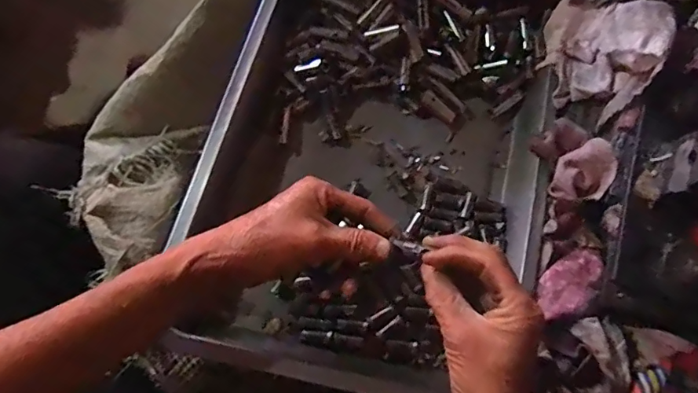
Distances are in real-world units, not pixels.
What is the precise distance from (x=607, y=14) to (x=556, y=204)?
17.7cm

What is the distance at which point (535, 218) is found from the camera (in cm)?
38.6

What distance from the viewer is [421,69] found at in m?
0.452

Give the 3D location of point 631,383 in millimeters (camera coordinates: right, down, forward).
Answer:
(209, 139, 334)

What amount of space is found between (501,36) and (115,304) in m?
0.380

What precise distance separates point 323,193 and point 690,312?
0.289 metres

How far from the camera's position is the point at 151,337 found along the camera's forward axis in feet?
1.134

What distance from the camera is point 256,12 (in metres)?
0.439

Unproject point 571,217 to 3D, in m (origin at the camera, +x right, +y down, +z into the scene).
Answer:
(0.185, 0.017, 0.376)

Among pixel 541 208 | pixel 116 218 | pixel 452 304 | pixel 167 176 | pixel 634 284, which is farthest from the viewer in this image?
pixel 167 176

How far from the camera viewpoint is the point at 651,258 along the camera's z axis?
13.45 inches

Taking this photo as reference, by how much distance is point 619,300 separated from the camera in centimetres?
34.9

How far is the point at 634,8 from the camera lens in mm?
381

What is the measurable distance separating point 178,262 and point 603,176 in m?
0.319

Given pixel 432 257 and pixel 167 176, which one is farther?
pixel 167 176

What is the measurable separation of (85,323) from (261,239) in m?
0.108

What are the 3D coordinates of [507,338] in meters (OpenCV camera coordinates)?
(0.095, 0.084, 0.278)

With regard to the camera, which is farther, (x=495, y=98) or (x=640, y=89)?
(x=495, y=98)

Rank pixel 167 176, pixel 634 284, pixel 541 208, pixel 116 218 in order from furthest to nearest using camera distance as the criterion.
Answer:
pixel 167 176, pixel 116 218, pixel 541 208, pixel 634 284

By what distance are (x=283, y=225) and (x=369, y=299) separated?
0.122m

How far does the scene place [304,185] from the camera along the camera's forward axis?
1.105 feet

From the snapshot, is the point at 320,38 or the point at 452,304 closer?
the point at 452,304

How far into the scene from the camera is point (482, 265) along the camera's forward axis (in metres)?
0.295
